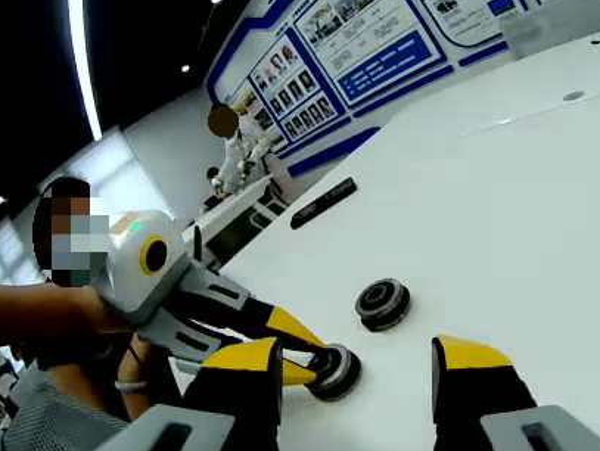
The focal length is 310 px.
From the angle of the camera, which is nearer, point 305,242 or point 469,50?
point 305,242

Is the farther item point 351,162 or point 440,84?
point 440,84

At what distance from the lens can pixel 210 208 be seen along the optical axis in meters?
3.259

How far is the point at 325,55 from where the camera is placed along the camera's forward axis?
8.647 ft

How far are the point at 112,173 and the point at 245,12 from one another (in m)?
2.793

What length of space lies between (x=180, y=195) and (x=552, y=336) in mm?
4578

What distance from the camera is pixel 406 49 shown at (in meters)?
2.062

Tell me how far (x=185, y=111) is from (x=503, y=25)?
4642mm

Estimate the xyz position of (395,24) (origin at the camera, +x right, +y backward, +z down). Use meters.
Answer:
(0.688, -1.961, -1.556)

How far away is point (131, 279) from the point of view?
185 mm

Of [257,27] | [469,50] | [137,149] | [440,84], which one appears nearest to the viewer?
[469,50]

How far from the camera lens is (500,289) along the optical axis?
6.96 inches

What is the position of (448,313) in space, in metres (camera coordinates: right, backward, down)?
(0.102, -0.196, 0.064)

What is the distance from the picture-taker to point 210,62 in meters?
3.981

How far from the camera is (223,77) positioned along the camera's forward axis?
399.4cm

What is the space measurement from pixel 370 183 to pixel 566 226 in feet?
1.402

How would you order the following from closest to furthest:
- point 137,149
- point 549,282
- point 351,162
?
point 549,282 < point 351,162 < point 137,149

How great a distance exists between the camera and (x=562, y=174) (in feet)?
0.694

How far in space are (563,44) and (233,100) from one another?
165.79 inches

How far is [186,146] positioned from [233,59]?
1500mm

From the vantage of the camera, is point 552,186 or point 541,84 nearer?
point 552,186

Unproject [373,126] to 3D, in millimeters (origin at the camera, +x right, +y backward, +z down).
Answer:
(699, -2844, -963)

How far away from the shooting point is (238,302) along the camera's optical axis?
0.234 metres
